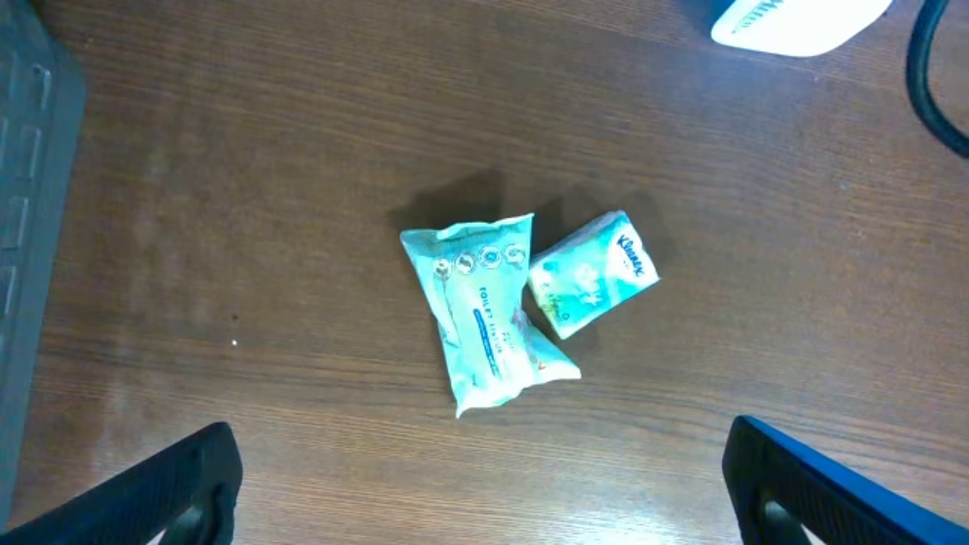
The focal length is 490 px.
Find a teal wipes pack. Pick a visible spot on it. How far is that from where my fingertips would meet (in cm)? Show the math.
Where the fingertips would meet: pixel (480, 447), depth ≈ 9.5 cm
Teal wipes pack: pixel (470, 258), depth ≈ 29.4 cm
Ahead = object depth − fingertip depth = 29.4 − 9.5 = 19.9 cm
Right of the fingertips ≈ -0.8 cm
Down from the fingertips ≈ -4.3 cm
Distance = √(ahead² + right² + down²) = √(19.9² + (-0.8)² + (-4.3)²) = 20.4 cm
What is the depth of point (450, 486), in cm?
33.1
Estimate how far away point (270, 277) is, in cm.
31.2
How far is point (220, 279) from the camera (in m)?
0.309
